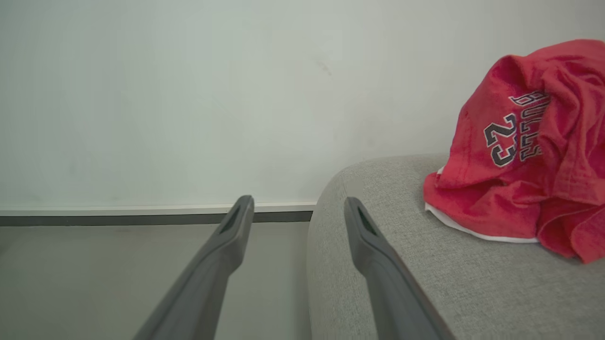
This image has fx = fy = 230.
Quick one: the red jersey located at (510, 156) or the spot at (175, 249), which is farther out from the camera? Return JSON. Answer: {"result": "spot at (175, 249)"}
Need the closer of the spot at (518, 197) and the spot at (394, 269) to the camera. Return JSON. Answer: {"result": "spot at (394, 269)"}
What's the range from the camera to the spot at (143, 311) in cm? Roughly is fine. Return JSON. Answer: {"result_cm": 47}
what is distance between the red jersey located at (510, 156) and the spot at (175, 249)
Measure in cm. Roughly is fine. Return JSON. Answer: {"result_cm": 69}
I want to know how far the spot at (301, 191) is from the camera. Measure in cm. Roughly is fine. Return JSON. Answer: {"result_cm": 64}
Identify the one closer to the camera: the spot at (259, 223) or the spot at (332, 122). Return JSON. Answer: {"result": "spot at (332, 122)"}
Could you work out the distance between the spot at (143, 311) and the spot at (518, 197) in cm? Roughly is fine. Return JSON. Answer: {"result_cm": 64}
